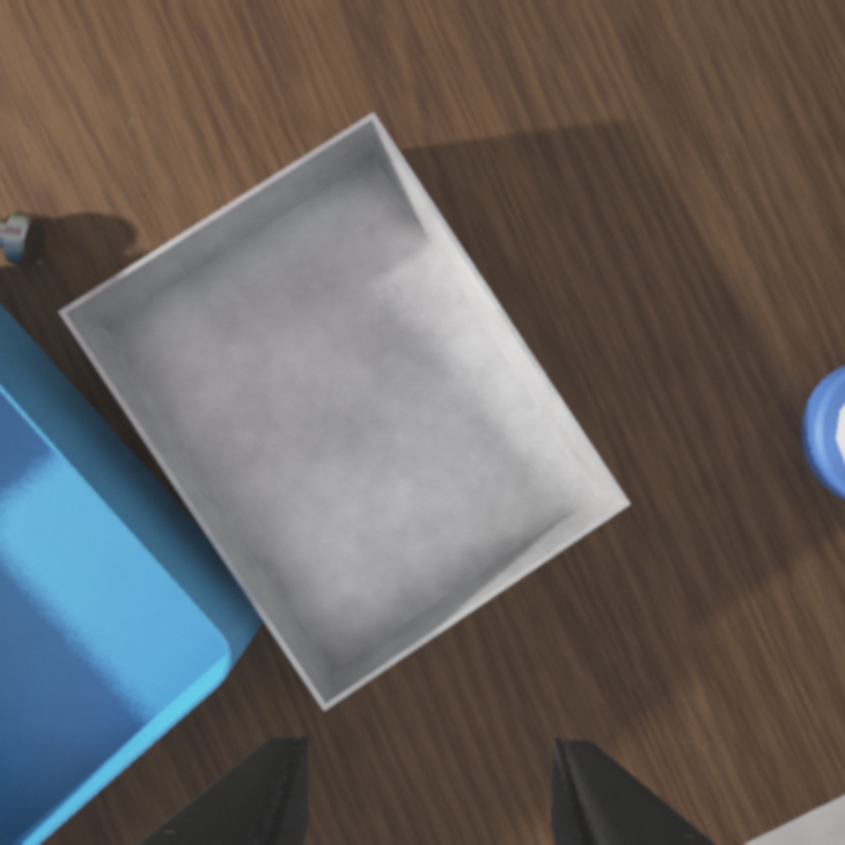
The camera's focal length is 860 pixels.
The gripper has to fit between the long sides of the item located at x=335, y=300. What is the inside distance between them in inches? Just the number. 7.4
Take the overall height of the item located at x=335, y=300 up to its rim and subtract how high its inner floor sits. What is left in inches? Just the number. 2.4
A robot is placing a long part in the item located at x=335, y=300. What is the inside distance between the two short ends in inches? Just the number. 9.5
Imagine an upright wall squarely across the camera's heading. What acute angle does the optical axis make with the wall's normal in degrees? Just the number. 88
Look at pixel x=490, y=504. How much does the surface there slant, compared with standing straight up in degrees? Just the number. 90
